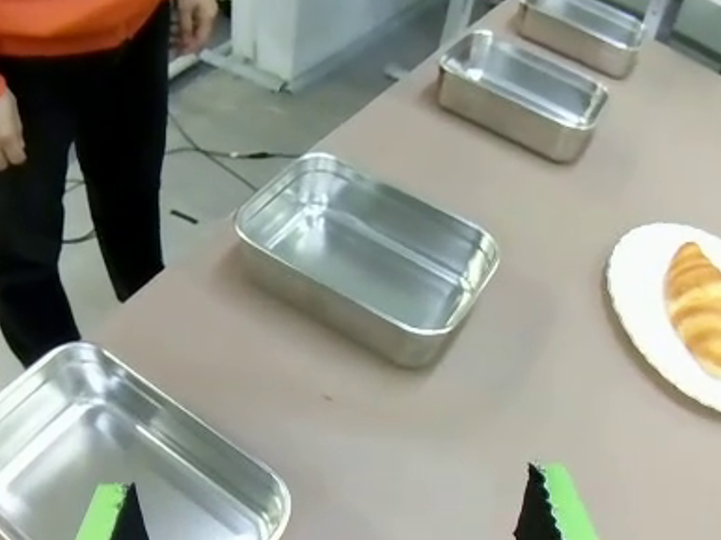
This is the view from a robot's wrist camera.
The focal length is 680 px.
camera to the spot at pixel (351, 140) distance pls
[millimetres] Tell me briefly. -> The depth of the spot at pixel (351, 140) is 673 mm.
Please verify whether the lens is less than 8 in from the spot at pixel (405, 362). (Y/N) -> N
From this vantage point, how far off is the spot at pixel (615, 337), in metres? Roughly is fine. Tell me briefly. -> The estimated depth of the spot at pixel (615, 337) from the camera is 0.54 m.
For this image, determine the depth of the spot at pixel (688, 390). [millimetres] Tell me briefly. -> Relative to the camera, the spot at pixel (688, 390) sits at a depth of 501 mm.
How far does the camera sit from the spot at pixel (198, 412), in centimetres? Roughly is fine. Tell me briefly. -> The spot at pixel (198, 412) appears at a camera distance of 43 cm.
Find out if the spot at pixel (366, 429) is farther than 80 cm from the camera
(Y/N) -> N
